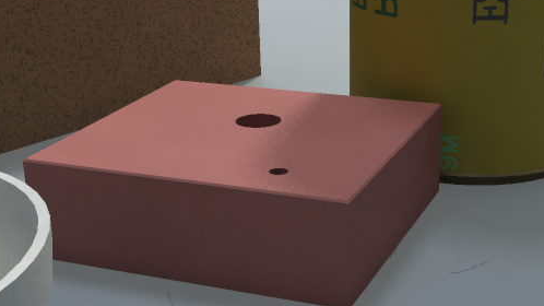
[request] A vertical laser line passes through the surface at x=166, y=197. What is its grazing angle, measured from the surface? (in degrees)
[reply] 0°
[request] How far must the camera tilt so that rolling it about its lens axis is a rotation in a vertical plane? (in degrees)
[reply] 19°
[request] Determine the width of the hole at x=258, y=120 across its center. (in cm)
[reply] 1.2 cm
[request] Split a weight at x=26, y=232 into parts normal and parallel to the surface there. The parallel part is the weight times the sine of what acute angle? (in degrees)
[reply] 83°
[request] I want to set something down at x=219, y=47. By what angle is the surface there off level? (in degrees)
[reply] 90°
